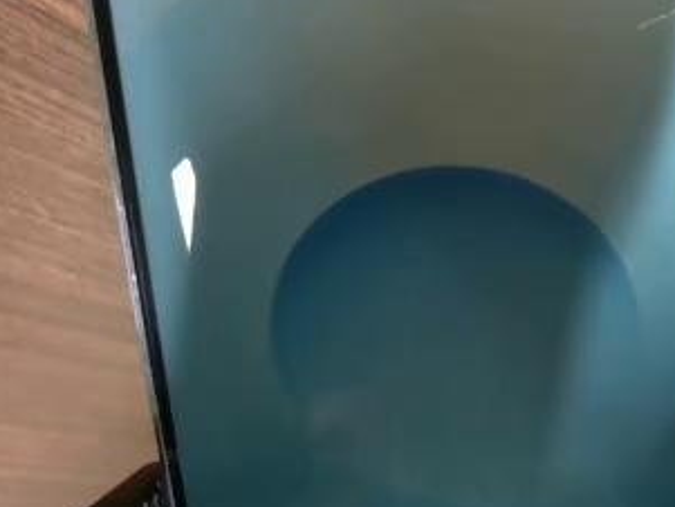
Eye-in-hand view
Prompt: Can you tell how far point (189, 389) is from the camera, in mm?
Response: roughly 87 mm

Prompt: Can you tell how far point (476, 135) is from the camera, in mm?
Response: roughly 71 mm

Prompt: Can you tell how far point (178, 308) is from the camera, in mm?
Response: roughly 84 mm

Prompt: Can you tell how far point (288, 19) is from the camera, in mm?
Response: roughly 70 mm

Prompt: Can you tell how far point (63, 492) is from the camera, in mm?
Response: roughly 270 mm

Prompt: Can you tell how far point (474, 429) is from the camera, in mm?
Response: roughly 84 mm

